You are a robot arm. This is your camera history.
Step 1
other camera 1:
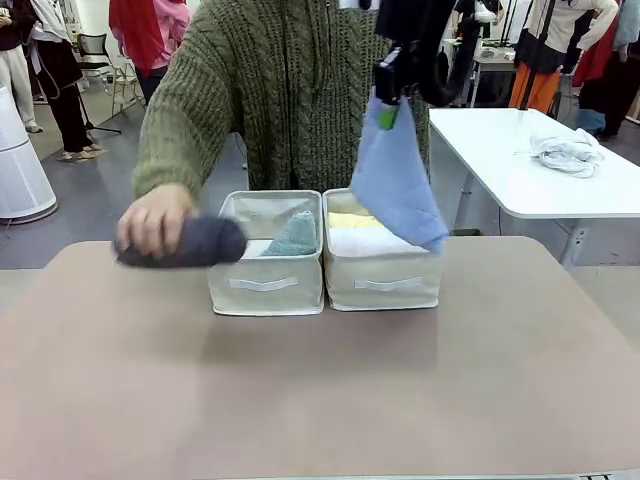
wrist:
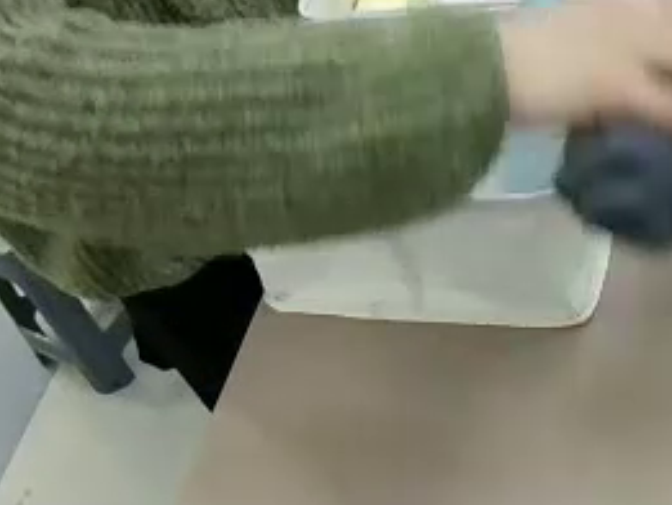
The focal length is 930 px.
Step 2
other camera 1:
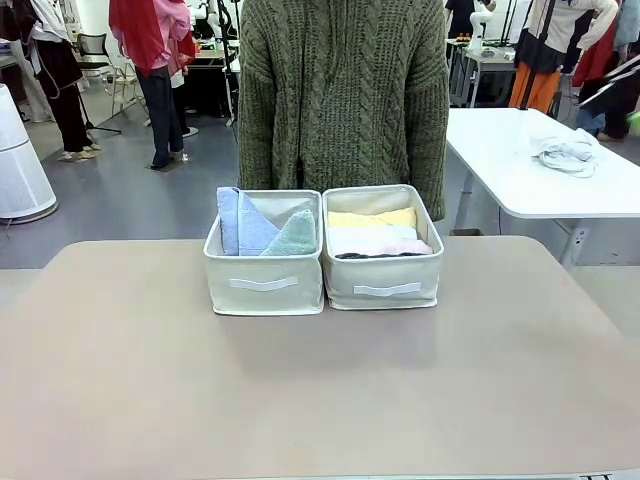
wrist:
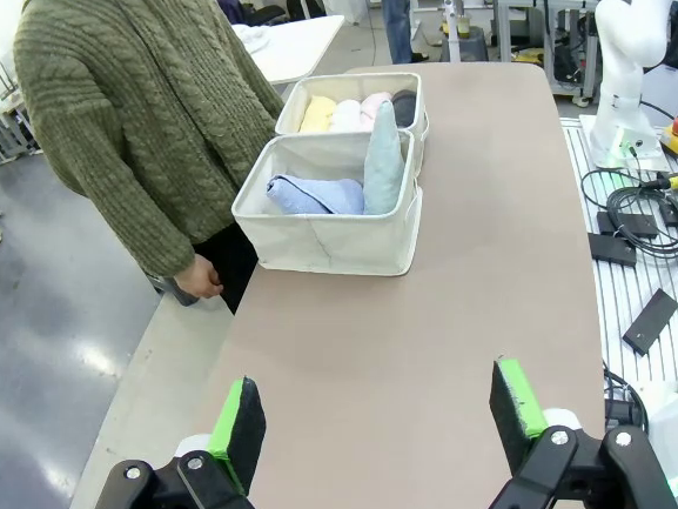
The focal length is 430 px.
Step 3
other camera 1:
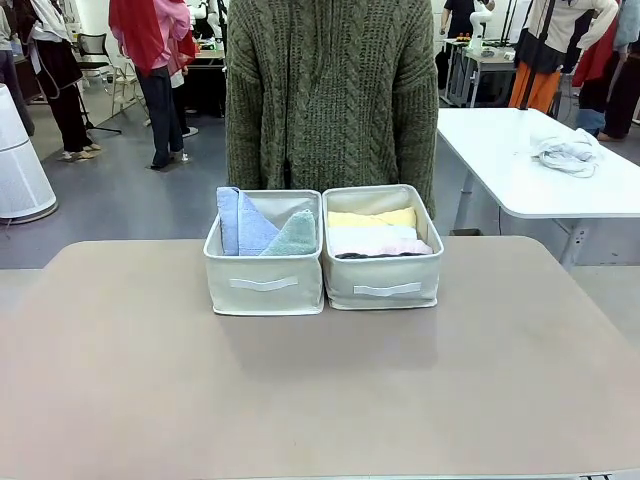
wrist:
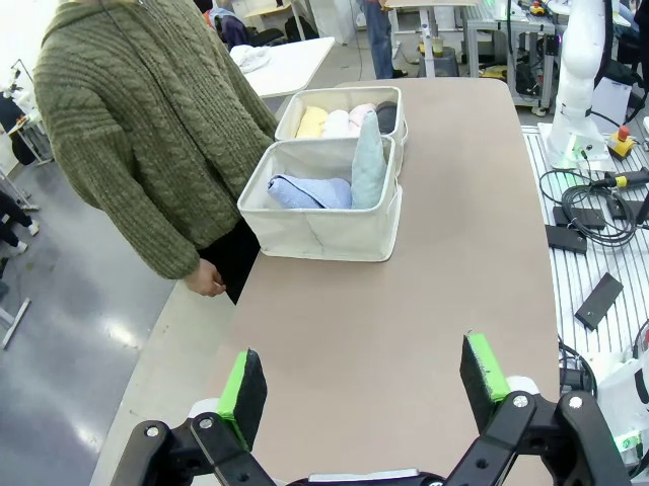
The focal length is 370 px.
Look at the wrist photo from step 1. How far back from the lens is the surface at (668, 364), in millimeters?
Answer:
635 millimeters.
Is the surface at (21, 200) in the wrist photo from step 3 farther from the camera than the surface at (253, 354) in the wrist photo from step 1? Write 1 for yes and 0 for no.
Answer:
1
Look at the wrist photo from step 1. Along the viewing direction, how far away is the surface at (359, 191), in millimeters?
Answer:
410 millimeters.
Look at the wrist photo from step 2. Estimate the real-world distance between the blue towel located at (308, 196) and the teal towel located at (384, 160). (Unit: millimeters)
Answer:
138 millimeters.
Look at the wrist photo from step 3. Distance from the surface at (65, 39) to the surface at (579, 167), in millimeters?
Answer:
1283 millimeters.
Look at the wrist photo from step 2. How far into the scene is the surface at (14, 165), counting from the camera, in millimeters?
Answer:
3753 millimeters.
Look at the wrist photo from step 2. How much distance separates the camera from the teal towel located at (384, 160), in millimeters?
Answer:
677 millimeters.
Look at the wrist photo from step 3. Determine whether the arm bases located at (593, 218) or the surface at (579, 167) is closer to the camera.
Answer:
The arm bases located at (593, 218).
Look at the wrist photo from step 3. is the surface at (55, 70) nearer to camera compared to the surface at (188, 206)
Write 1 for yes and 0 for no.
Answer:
1
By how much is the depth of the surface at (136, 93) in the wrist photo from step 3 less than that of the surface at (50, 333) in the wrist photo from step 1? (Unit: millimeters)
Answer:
1413 millimeters.
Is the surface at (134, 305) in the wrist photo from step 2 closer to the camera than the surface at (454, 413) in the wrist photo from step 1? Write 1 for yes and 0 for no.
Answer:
0
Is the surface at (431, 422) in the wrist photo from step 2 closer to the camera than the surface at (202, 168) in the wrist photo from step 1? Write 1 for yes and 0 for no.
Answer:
0
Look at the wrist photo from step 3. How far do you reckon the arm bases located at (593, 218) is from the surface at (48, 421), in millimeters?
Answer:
2720 millimeters.
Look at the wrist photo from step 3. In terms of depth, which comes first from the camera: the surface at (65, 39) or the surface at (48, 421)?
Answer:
The surface at (65, 39).
